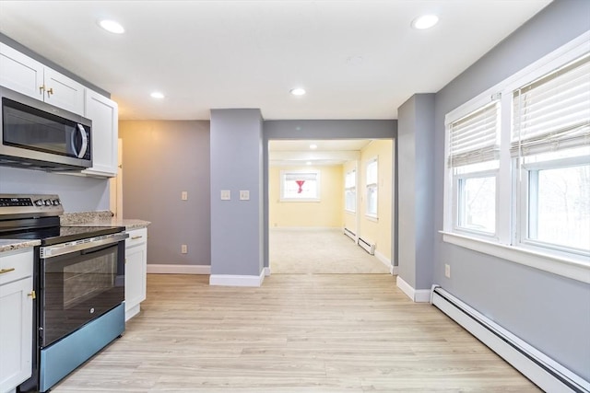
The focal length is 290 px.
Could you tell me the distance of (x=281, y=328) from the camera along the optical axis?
2.50 m

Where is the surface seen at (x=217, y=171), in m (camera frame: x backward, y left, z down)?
(-3.70, 1.00, -0.32)

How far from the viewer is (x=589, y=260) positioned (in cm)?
149

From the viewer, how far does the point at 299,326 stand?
100 inches

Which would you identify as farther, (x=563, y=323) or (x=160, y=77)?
(x=160, y=77)

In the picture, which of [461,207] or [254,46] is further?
[461,207]

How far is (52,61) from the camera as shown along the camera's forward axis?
2406mm

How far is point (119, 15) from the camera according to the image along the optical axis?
5.88 feet

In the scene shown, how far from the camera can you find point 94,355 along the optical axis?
2.06 metres

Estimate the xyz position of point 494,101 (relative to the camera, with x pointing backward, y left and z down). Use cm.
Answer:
(-220, -153, -73)

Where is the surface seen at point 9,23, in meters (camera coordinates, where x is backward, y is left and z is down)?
(-1.89, 1.88, -1.14)

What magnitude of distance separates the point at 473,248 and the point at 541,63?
143cm

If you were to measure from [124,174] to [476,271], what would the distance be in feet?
15.0

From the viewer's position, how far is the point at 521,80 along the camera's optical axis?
193cm

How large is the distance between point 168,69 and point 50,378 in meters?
2.37

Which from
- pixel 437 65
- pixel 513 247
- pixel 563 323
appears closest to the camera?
pixel 563 323

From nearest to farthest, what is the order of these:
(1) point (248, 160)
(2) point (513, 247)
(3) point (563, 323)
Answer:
(3) point (563, 323), (2) point (513, 247), (1) point (248, 160)

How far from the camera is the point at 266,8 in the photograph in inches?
67.9

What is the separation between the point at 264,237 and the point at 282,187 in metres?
5.32

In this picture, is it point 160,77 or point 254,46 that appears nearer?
point 254,46

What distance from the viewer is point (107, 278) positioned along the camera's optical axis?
2158mm

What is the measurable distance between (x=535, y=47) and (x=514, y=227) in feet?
3.89

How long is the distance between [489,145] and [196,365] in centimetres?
273
